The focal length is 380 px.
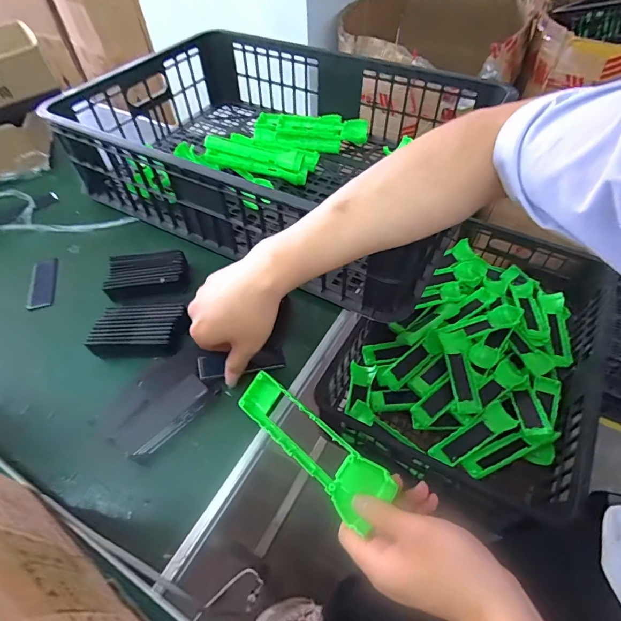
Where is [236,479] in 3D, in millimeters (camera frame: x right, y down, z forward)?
(-71, 162, 359)

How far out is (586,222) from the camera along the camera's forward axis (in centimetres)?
24.4

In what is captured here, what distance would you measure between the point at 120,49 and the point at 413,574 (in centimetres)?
213.0

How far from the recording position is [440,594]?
0.799 feet

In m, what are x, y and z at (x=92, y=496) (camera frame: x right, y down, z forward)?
(-0.196, 0.167, 0.338)

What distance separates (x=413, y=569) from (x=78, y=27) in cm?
225.9

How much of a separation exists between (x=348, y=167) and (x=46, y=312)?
0.52 meters

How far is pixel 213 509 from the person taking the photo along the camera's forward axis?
1.119 feet

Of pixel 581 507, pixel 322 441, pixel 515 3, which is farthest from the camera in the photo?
pixel 515 3

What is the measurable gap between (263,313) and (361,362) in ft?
1.70

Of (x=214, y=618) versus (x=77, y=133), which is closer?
(x=77, y=133)

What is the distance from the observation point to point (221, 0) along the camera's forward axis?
1.31 meters

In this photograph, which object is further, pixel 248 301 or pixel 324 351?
pixel 324 351

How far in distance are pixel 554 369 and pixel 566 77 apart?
772mm

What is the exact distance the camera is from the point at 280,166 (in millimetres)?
619

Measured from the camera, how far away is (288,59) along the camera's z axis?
27.69 inches

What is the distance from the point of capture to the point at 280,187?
2.072 feet

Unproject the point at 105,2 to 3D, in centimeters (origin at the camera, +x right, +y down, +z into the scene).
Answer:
(-82.2, -123.4, 150.5)

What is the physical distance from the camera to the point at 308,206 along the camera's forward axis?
0.38 metres

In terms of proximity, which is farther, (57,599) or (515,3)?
(515,3)

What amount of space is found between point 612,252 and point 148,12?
181.9 cm

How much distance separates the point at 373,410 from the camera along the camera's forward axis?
0.71 meters

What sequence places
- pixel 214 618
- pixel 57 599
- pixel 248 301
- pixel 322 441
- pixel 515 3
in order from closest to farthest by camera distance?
pixel 57 599, pixel 248 301, pixel 322 441, pixel 214 618, pixel 515 3
